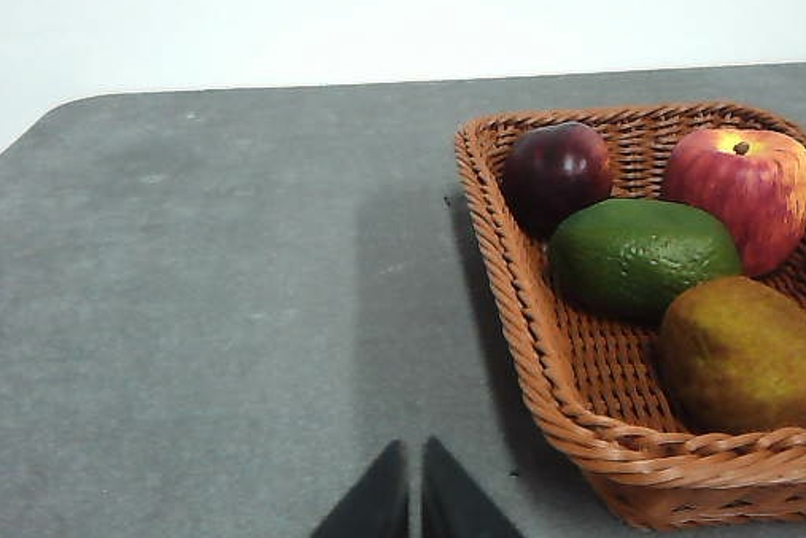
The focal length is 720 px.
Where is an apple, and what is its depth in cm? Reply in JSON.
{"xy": [744, 175], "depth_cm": 33.2}
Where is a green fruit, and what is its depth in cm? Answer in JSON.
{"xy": [623, 255], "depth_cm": 31.3}
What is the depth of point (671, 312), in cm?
28.9
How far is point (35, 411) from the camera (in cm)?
31.1
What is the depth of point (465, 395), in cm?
31.5
